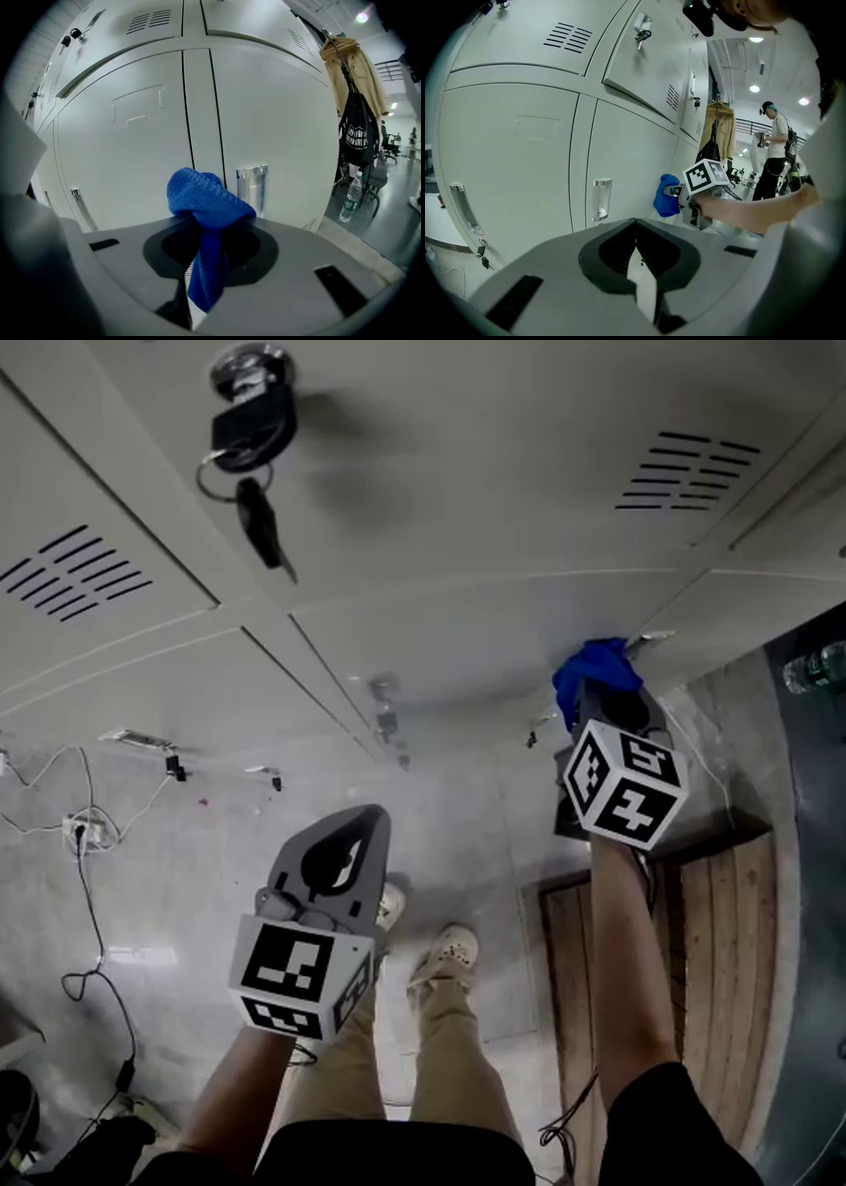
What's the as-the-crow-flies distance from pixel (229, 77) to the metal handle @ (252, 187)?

12.8 cm.

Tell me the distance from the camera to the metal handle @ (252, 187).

11.4 cm.

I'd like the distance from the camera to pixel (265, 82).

9.0 cm.

